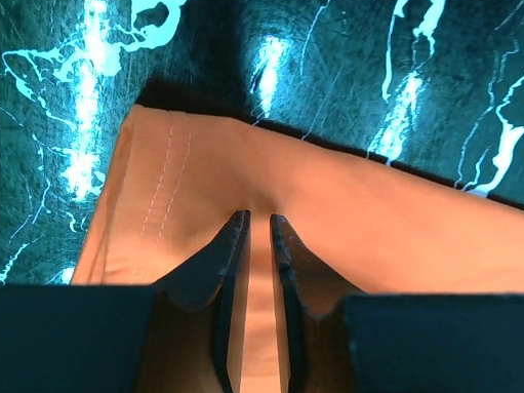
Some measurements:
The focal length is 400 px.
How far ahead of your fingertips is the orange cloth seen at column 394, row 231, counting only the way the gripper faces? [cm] About 1.2 centimetres
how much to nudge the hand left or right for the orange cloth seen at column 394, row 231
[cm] 5.9 centimetres to the right
